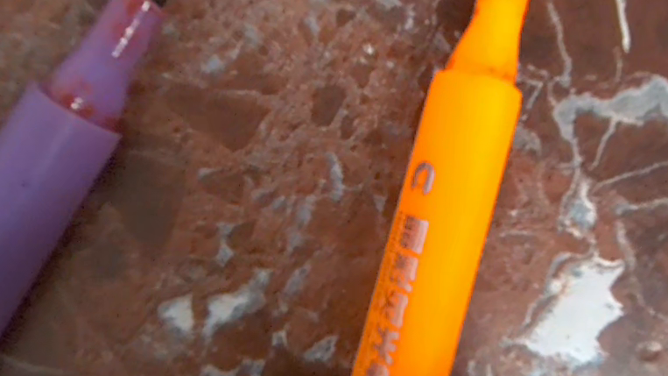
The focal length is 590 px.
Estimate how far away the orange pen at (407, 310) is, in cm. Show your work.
True span ≈ 1.5 cm
Edge pixels: (371, 300), (461, 325)
Apparent span = √((461 - 371)² + (325 - 300)²) = 93 px
Depth = focal length · true span / apparent span = 590 · 1.5 / 93 = 9.5 cm
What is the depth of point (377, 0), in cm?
10.3
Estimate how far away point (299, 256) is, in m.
0.104
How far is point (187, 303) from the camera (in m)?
0.102
